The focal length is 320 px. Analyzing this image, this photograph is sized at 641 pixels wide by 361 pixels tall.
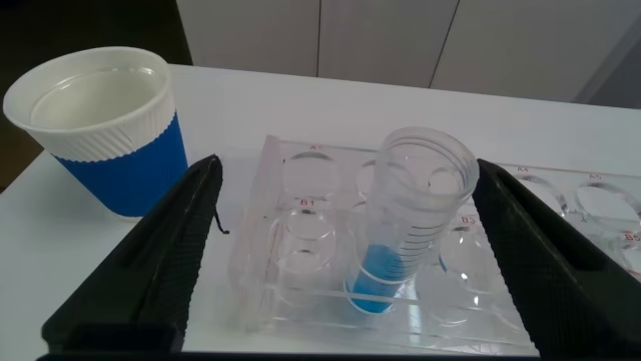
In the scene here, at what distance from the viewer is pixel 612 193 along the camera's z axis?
0.165 meters

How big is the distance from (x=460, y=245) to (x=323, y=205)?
69 millimetres

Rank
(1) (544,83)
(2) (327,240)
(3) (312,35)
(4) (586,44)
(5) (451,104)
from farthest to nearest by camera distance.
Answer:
(3) (312,35), (1) (544,83), (4) (586,44), (5) (451,104), (2) (327,240)

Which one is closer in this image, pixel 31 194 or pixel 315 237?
pixel 315 237

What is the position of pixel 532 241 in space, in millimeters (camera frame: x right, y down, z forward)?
(55, 16, 82)

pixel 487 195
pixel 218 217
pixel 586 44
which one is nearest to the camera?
pixel 487 195

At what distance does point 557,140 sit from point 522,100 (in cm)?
5.7

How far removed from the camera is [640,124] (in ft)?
0.985

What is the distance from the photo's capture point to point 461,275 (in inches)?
6.08

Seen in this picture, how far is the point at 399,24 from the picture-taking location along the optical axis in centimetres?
98.6

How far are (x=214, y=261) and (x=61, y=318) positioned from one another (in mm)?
141

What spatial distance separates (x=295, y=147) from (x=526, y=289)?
120 millimetres

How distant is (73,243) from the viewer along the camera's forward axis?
0.206m

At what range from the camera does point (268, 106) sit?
11.94 inches

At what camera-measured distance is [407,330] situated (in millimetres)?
177

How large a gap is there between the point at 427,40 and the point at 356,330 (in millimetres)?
1048

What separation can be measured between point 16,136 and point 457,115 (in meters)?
1.695

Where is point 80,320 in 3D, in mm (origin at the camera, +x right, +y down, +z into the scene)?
(-45, 27, 62)

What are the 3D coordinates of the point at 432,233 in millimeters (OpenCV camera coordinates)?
(38, 17, 104)

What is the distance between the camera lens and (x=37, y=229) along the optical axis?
0.694ft

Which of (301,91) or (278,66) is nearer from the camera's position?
(301,91)

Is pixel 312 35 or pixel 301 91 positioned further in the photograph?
pixel 312 35

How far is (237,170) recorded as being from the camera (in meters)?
0.249
